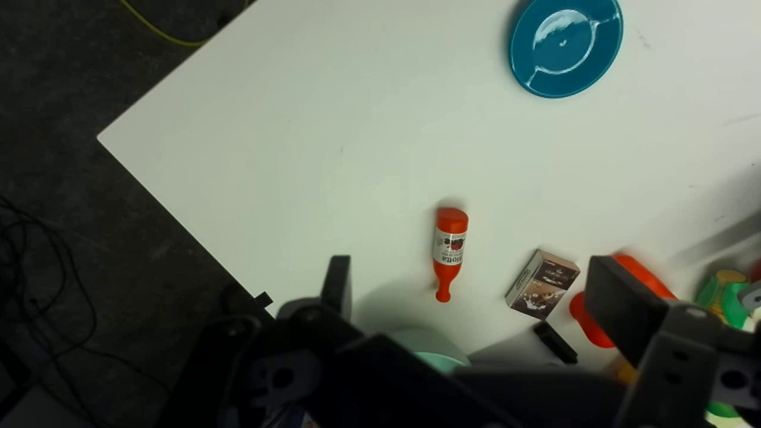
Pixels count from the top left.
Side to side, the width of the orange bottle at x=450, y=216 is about 3.2 cm.
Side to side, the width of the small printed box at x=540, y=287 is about 5.5 cm.
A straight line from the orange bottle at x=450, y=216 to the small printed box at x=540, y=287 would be 13.9 cm long.
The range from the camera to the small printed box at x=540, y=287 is 49.7 cm.
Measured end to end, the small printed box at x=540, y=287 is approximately 7.9 cm.
